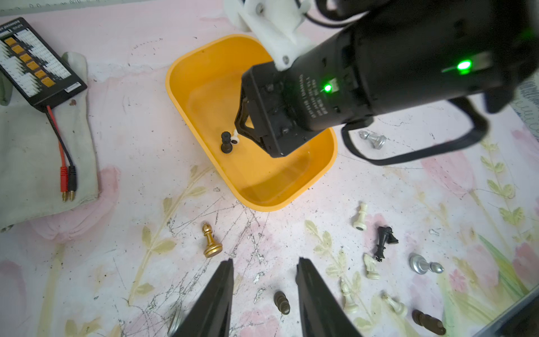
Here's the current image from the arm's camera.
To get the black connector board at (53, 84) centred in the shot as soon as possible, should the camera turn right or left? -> Left.
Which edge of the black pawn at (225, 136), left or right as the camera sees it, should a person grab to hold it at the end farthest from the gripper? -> Left.
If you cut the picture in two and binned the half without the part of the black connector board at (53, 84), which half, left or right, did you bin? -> Right.
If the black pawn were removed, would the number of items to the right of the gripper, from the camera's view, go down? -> No.
